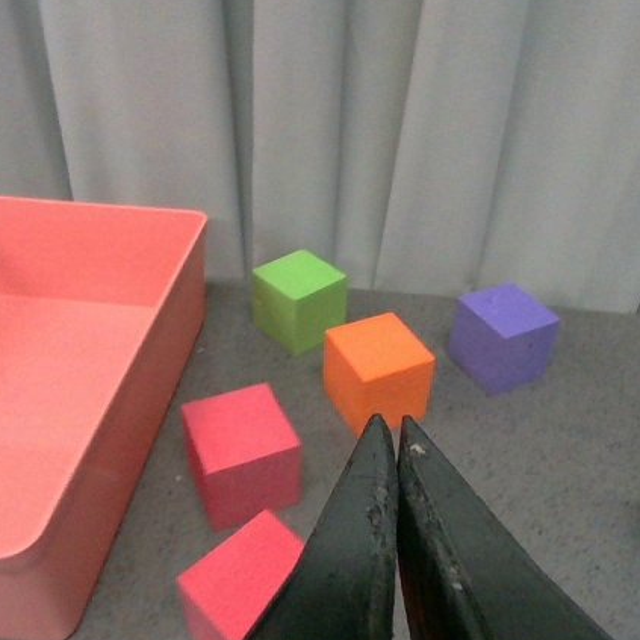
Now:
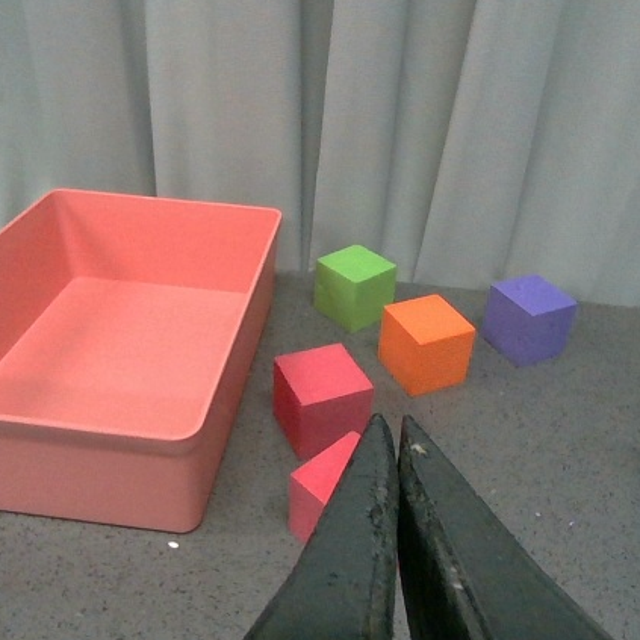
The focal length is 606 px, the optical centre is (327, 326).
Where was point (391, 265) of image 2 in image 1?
[339, 276]
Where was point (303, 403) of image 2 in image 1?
[210, 469]
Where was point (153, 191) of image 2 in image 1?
[67, 190]
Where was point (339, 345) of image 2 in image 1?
[264, 386]
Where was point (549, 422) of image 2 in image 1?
[525, 469]
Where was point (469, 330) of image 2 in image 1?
[427, 360]
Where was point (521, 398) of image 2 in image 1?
[491, 437]
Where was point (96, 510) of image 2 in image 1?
out of view
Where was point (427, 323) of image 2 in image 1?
[376, 352]
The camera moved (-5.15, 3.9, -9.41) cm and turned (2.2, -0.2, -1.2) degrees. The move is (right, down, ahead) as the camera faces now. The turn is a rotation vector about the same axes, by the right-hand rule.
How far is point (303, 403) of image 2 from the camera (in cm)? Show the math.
Same point in image 1: (210, 469)
Lens distortion: small
With the camera's turn undone = (210, 469) rotated by (-2.2, 0.2, 1.2) degrees = (208, 491)
Shift in x = 208 − 303 = -95 px
Pixels from centre = 208 − 327 = -119 px
Depth = (focal length × move right − pixels from centre × move ahead) ÷ shift = (606 × (-5.15) − (-119) × (-9.41)) ÷ (-95) = (-3120.9 − 1119.79) ÷ (-95) = -4240.69 ÷ (-95) = 44.6 cm
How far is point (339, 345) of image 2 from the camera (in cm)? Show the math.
Same point in image 1: (264, 386)
Lens distortion: small
With the camera's turn undone = (264, 386) rotated by (-2.2, 0.2, 1.2) degrees = (264, 408)
Shift in x = 264 − 339 = -75 px
Pixels from centre = 264 − 327 = -63 px
Depth = (focal length × move right − pixels from centre × move ahead) ÷ shift = (606 × (-5.15) − (-63) × (-9.41)) ÷ (-75) = (-3120.9 − 592.83) ÷ (-75) = -3713.73 ÷ (-75) = 49.5 cm
